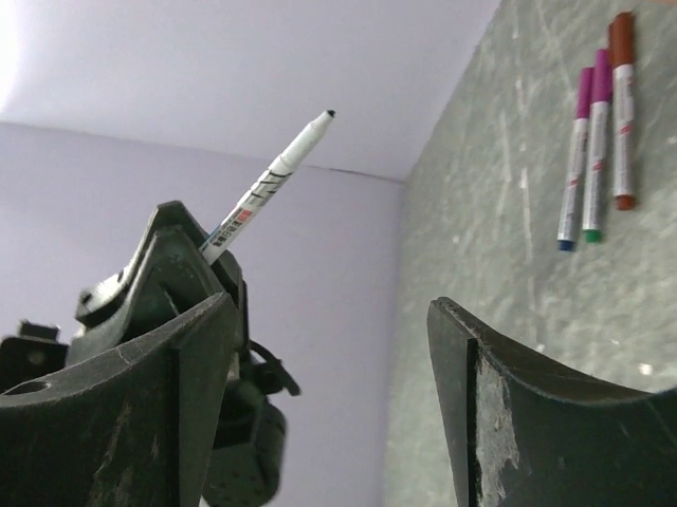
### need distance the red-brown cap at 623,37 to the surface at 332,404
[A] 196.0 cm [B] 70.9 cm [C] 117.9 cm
B

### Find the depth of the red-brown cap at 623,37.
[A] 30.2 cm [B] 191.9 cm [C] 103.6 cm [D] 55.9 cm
A

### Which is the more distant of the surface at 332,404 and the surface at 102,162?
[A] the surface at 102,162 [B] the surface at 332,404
A

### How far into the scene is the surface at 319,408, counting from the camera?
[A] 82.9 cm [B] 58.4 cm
A

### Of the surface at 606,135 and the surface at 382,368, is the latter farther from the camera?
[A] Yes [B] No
A

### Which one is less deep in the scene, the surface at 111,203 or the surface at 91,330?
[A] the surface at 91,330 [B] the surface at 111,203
A

